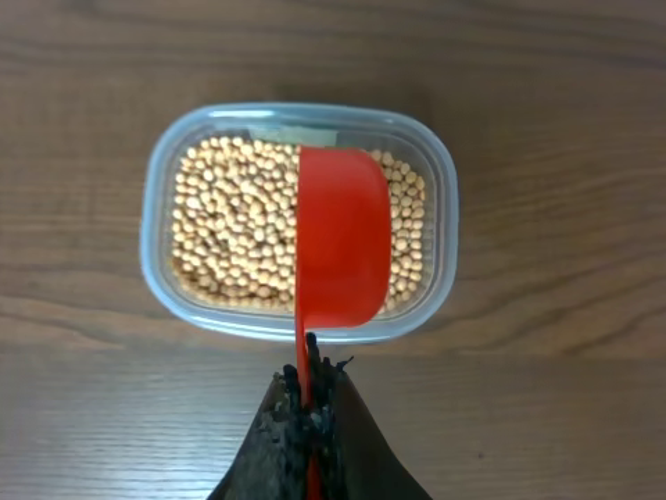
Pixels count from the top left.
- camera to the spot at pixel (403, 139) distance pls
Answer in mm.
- about 242 millimeters
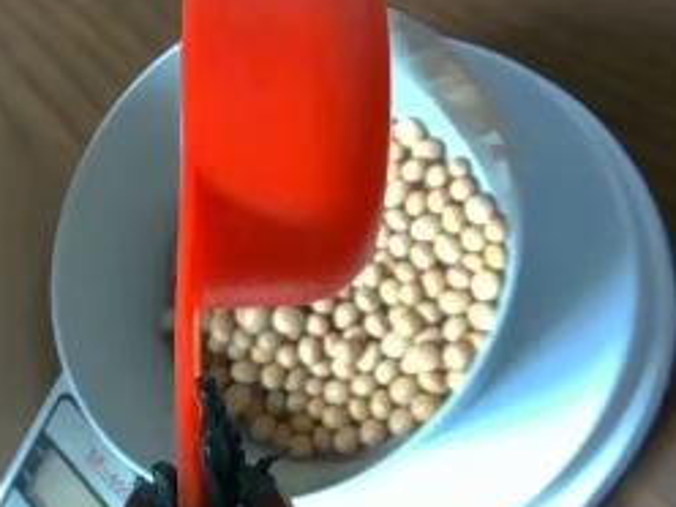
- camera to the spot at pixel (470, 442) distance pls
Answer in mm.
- about 217 millimeters
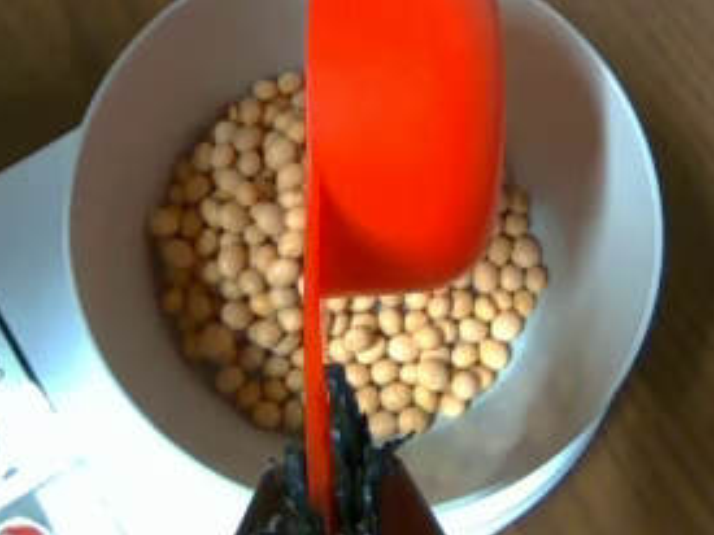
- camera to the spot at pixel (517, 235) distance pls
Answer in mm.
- about 209 millimeters
